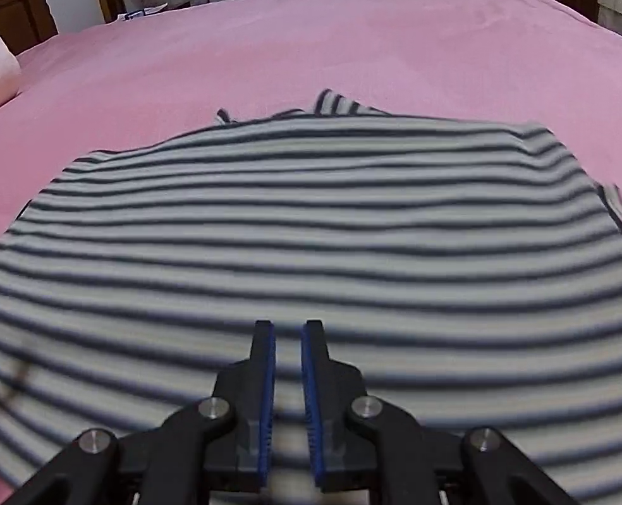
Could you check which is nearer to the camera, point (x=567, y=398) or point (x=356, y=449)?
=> Point (x=356, y=449).
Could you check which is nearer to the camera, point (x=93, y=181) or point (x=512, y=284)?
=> Point (x=512, y=284).
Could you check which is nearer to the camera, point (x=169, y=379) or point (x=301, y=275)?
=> Point (x=169, y=379).
